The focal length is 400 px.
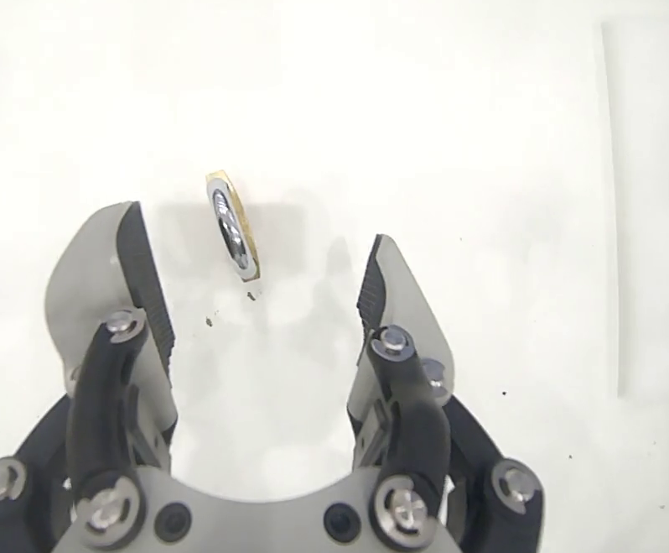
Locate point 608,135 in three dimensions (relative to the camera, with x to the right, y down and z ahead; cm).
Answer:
(13.7, -7.1, 21.5)

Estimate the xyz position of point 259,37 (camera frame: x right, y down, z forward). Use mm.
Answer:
(-33, -108, 170)

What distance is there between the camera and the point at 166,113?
0.166 m

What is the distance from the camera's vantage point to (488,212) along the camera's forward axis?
207mm

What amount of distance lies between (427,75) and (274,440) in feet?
0.625

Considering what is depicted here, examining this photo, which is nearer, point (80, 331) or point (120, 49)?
point (80, 331)

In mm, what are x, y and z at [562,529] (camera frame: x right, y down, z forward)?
(127, 142, 249)

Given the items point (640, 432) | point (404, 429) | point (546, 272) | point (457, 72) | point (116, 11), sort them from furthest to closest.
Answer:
point (640, 432), point (546, 272), point (457, 72), point (116, 11), point (404, 429)

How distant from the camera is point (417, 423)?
0.266 feet

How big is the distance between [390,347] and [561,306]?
0.538 feet

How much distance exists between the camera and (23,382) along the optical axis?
0.169 meters

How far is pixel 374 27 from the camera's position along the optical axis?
18.1 cm

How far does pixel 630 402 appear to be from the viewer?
244 millimetres

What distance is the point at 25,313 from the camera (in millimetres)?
164

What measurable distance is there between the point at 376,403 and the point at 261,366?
0.116 meters

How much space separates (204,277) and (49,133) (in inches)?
3.78

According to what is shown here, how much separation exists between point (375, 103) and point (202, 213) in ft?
0.312

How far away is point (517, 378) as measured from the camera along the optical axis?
0.226m

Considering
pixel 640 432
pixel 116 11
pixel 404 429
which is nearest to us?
pixel 404 429

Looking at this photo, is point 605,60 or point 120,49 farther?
point 605,60

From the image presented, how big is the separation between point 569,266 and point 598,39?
4.50 inches

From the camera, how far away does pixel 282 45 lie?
0.567 ft

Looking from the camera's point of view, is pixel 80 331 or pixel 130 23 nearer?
pixel 80 331
